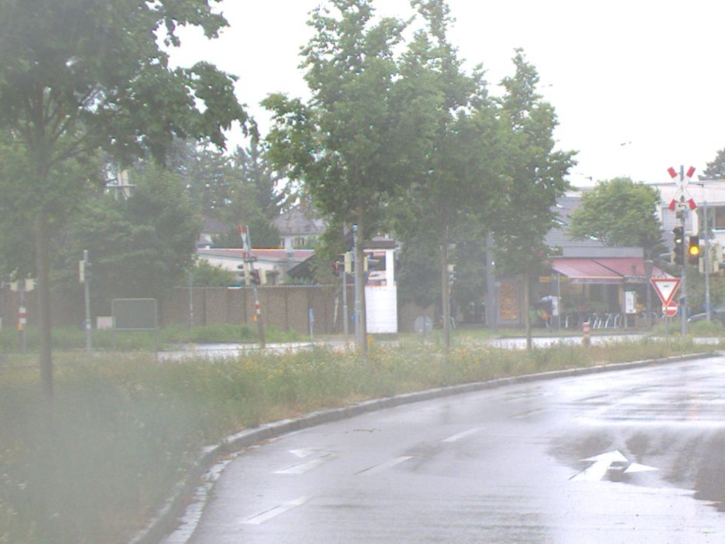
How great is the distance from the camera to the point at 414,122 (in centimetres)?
4351

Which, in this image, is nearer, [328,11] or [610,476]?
[610,476]

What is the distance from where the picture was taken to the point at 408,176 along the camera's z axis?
43339mm

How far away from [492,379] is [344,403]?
11693 mm

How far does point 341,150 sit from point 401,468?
19.4 meters

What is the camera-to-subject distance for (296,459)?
25.6 m

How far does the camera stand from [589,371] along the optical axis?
54725 millimetres

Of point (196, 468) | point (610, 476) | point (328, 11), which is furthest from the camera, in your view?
point (328, 11)

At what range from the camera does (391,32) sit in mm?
43068

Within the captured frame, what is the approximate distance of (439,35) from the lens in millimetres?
49530

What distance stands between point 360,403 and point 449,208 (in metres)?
15.3

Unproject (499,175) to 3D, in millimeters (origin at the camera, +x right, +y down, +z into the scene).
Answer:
(2575, -1805, 49980)

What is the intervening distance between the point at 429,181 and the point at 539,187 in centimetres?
1294

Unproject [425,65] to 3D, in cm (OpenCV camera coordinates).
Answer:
(100, -325, 4202)

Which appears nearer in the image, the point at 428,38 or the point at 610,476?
the point at 610,476

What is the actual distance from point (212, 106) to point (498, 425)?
993cm

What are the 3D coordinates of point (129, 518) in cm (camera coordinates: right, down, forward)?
(-144, 150, 1635)

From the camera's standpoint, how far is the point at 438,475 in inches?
928

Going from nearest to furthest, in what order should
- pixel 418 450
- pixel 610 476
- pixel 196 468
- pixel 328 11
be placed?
1. pixel 196 468
2. pixel 610 476
3. pixel 418 450
4. pixel 328 11

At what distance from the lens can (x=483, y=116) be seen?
4863 centimetres

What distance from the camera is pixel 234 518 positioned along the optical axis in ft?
60.2

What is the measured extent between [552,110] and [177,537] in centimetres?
4101
